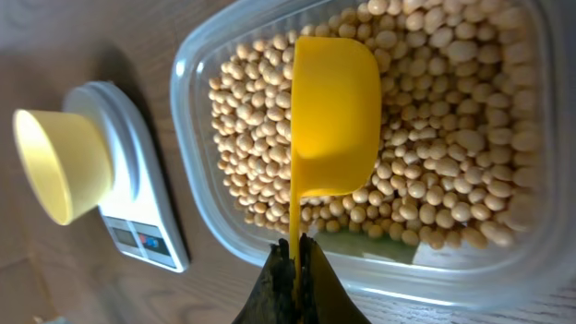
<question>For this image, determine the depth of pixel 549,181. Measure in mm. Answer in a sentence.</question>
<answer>Pixel 549,181 lies at roughly 83 millimetres from the camera.</answer>
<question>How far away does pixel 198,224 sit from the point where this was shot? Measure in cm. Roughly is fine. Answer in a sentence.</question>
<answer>The camera sees pixel 198,224 at a depth of 31 centimetres.</answer>
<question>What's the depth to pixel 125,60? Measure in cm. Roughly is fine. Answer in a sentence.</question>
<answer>The z-distance from the camera to pixel 125,60 is 31 centimetres.</answer>
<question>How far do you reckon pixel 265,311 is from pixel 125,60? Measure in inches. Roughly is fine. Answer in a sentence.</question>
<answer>The distance of pixel 265,311 from pixel 125,60 is about 13 inches.</answer>
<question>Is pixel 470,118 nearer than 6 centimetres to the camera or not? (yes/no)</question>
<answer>no</answer>
